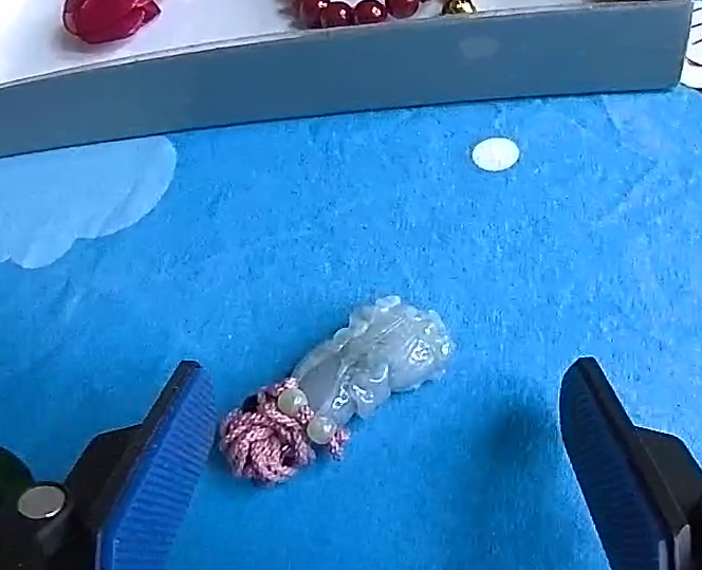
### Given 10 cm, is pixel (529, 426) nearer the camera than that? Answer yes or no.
no

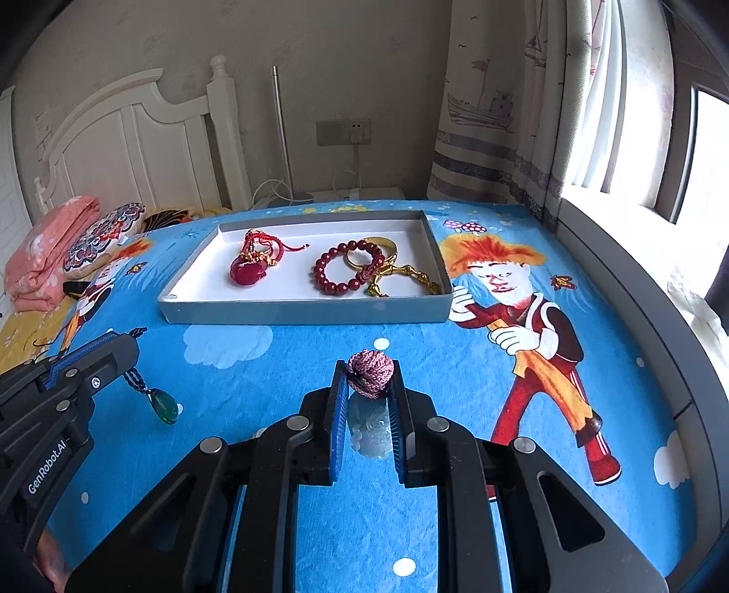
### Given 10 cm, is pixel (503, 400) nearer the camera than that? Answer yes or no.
no

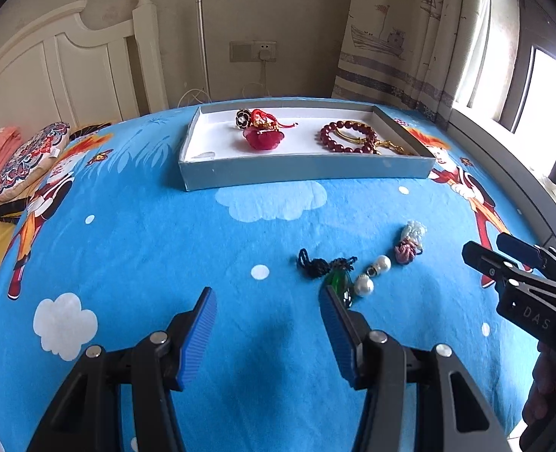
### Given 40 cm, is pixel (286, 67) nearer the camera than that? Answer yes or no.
no

